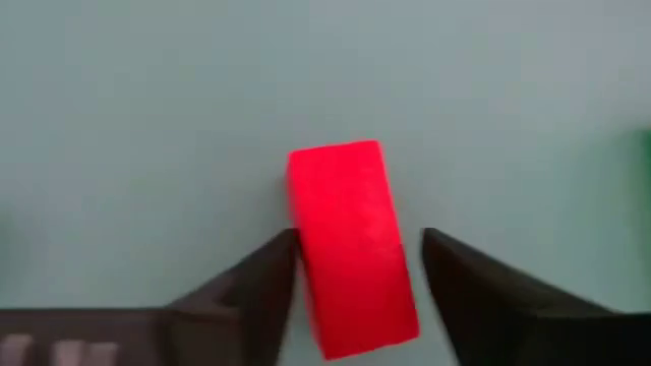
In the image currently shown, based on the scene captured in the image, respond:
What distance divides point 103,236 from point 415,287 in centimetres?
11.3

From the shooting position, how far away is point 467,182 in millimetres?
139

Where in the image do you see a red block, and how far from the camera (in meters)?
(350, 249), 0.092 meters

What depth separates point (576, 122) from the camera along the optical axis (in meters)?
0.16

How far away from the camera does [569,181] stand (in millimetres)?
148

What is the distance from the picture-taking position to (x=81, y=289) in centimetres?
10.7

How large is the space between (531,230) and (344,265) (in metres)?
0.10

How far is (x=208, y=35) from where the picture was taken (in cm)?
13.4

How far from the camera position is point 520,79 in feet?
0.51

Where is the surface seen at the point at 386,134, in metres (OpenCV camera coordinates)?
(0.024, -0.021, 0.138)

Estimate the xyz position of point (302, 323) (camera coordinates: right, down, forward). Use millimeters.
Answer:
(-9, 49, 116)

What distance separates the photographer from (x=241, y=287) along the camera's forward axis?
6.6 centimetres

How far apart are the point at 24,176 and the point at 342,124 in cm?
11.4

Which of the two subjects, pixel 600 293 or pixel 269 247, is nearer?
pixel 269 247

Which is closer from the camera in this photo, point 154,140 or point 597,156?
point 154,140

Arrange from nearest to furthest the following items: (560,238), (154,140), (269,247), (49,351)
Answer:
1. (49,351)
2. (269,247)
3. (154,140)
4. (560,238)

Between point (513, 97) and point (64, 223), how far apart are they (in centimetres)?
18.8

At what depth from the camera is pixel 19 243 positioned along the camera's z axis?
0.11 m
